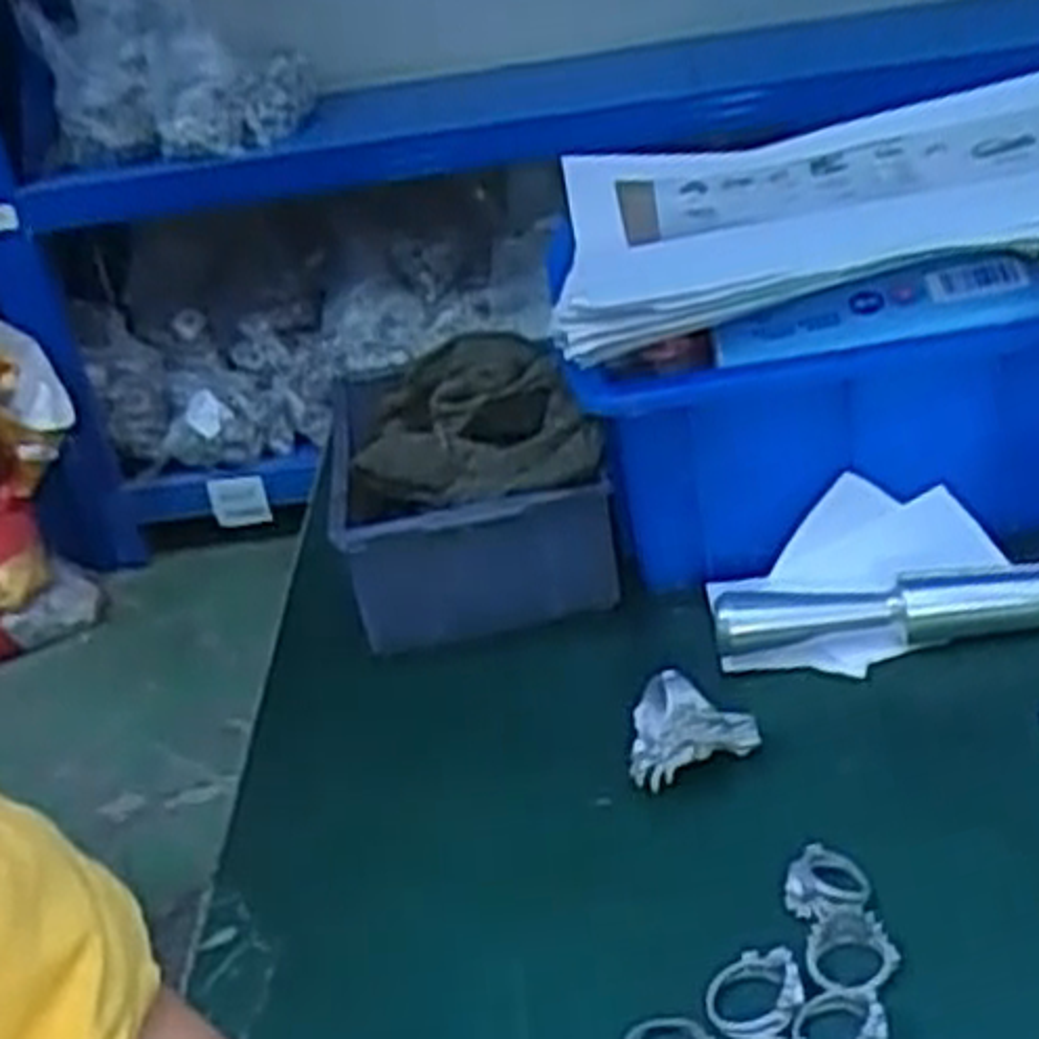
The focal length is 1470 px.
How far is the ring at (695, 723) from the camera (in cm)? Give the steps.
Endpoints: (632, 737), (761, 737)
Real span ≈ 3.8 cm
Apparent span = 761 − 632 = 129 px
Distance = focal length × real span / apparent span = 1470 × 3.8 / 129 = 43.3 cm
